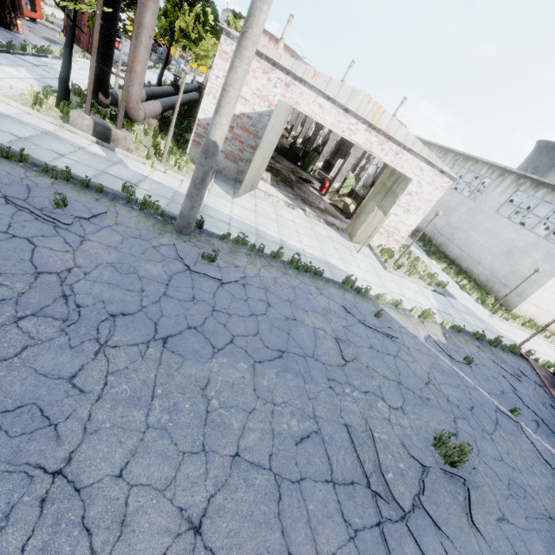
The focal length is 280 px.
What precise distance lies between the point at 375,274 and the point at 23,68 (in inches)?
692

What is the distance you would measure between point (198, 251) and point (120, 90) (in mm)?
9048

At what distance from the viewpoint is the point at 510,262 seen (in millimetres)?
19859

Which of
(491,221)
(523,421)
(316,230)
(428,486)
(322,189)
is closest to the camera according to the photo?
(428,486)

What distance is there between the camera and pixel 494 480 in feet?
19.2

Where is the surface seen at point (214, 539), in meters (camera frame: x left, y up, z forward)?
(0.70, -2.91, 3.08)

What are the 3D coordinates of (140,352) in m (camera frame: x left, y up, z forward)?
(2.17, -1.18, 4.38)

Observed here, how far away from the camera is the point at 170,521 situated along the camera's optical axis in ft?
9.93

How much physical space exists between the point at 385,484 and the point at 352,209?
1800 cm

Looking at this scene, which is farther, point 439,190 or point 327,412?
point 439,190

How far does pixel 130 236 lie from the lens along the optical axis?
21.3ft

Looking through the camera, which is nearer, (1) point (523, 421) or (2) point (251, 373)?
(2) point (251, 373)

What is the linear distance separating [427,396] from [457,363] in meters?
3.21

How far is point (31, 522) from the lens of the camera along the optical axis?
102 inches

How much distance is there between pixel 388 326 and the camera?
9016mm

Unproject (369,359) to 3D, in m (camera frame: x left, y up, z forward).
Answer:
(-2.38, -2.11, 7.16)

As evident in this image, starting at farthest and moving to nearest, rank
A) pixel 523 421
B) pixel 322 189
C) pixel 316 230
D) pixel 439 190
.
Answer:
pixel 322 189 > pixel 439 190 > pixel 316 230 > pixel 523 421

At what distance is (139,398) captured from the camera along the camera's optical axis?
12.6 feet

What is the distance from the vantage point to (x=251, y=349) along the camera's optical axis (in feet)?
18.1

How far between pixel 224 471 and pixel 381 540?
2.46m

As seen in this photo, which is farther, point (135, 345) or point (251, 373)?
point (251, 373)

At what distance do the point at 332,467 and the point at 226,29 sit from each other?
1388cm

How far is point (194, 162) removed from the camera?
12805 mm
